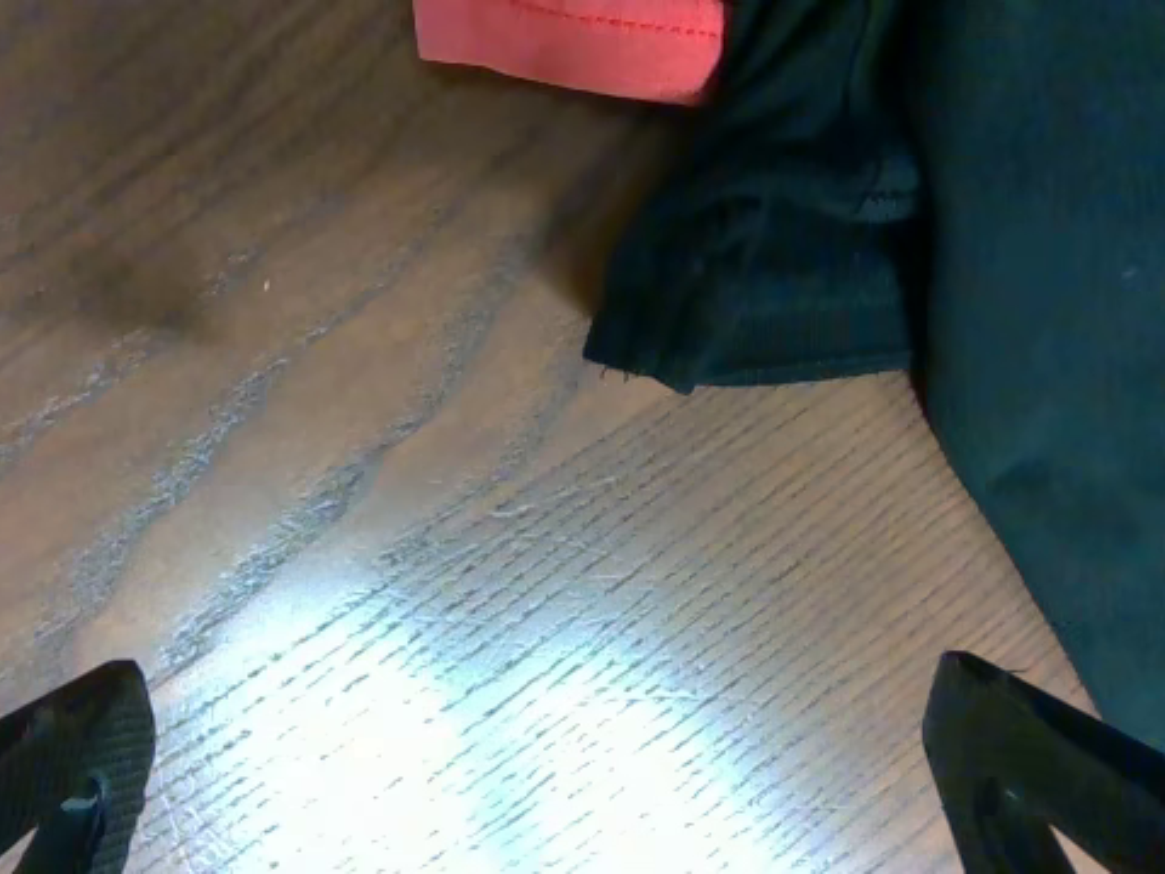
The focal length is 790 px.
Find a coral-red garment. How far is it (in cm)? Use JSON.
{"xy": [612, 47], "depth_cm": 14.0}
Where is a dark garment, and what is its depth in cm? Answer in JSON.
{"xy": [1107, 117], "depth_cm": 14.4}
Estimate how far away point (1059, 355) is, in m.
0.166
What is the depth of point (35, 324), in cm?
14.5
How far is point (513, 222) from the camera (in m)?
0.157
